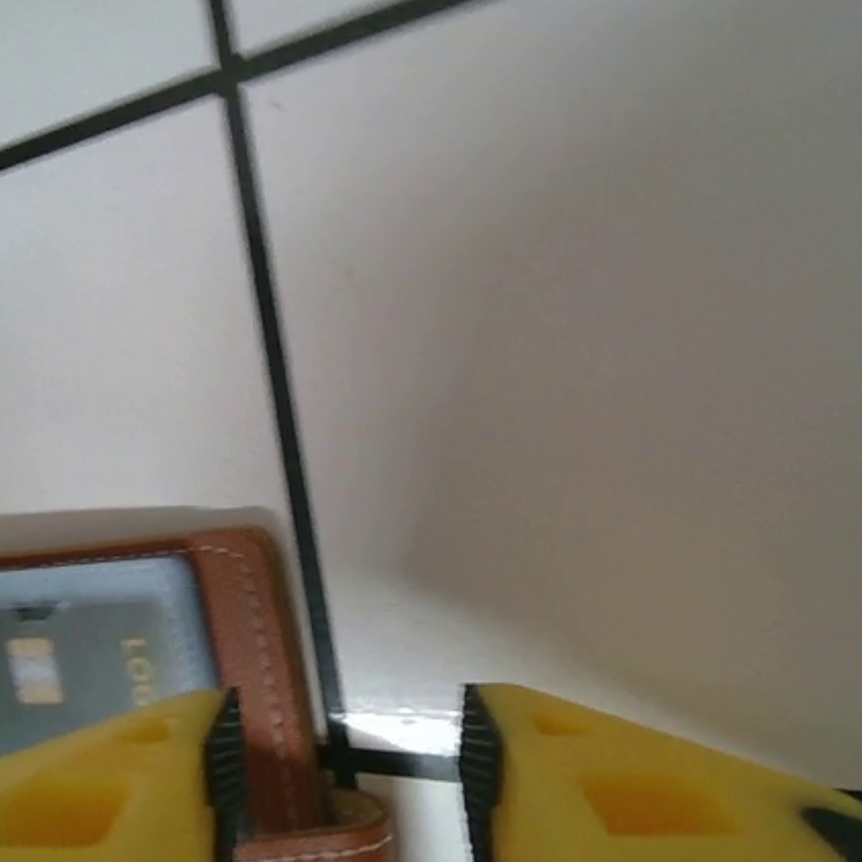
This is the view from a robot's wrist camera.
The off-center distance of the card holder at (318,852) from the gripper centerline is 4 mm to the left.
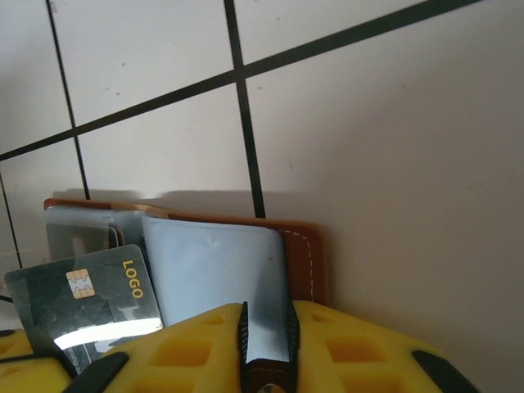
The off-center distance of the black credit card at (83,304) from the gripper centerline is 71 mm to the left.
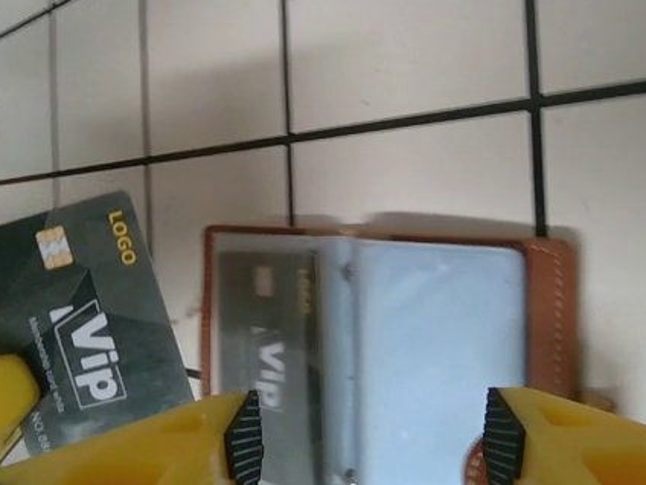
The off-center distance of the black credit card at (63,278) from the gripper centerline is 86 mm to the left.
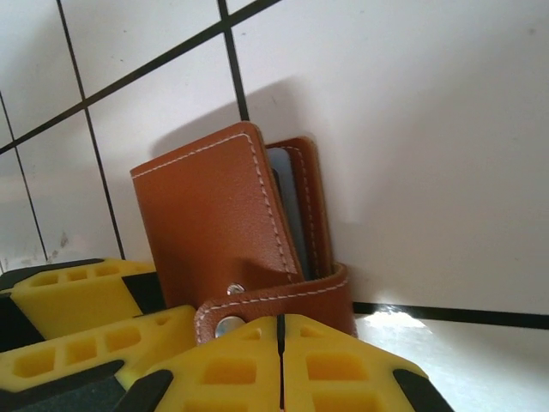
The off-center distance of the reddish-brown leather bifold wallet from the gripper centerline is 19 mm to the left.
